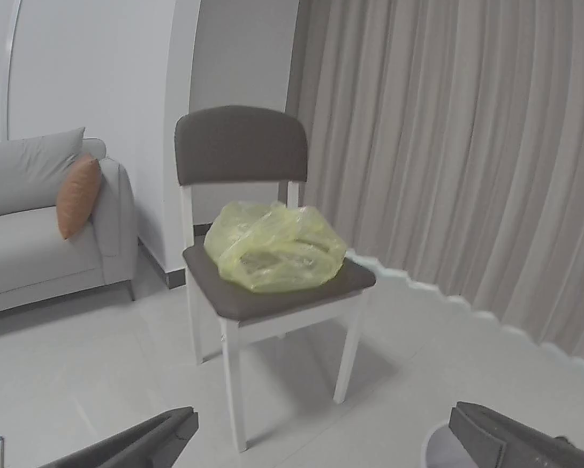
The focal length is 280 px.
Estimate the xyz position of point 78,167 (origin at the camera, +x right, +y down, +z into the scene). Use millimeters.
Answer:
(-791, -267, 891)

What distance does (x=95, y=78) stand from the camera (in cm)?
141.3

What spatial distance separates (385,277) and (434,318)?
49.2cm

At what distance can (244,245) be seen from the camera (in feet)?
1.71

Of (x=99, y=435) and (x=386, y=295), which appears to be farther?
(x=386, y=295)

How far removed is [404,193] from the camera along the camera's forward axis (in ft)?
5.34

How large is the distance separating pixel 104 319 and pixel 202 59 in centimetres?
180.1

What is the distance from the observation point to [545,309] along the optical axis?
101.3cm

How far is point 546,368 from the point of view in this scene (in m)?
0.85

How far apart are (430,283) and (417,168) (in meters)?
0.72

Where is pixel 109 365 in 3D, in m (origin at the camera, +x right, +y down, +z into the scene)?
(-0.653, 0.436, 0.807)

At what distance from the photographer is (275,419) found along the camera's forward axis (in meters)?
0.68

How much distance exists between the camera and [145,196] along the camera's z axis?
4.720 ft

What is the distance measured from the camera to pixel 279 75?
2.24 meters

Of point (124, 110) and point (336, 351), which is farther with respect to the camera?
point (124, 110)

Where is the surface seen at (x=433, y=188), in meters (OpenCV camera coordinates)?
(0.809, -0.277, 1.486)

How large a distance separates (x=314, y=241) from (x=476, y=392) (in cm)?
84.2

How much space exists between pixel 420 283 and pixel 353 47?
170.3 cm

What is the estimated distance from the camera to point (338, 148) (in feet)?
6.53

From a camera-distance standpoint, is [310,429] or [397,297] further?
[397,297]

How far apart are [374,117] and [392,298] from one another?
3.893 feet

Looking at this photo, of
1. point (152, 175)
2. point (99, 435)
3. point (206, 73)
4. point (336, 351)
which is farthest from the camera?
point (206, 73)

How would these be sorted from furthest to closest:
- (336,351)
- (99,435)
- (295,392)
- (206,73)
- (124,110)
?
(206,73) → (124,110) → (336,351) → (295,392) → (99,435)
